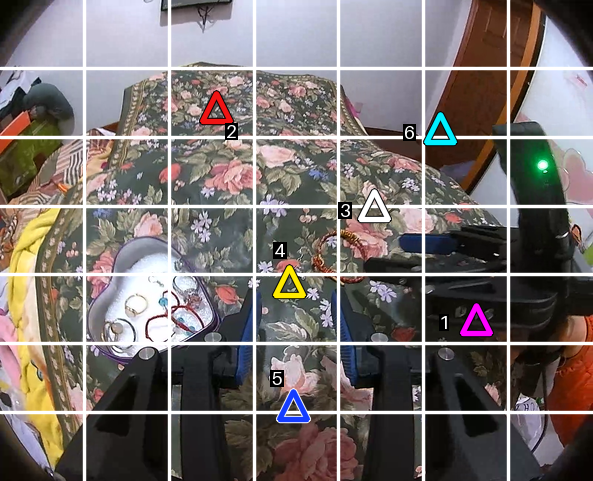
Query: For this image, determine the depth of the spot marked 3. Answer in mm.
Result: 265 mm
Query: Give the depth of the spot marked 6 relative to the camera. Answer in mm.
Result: 1657 mm
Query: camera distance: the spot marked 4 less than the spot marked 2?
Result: yes
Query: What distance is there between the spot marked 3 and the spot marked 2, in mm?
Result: 507 mm
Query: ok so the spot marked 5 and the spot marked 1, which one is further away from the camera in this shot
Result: the spot marked 5
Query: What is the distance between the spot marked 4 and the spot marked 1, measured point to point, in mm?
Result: 151 mm
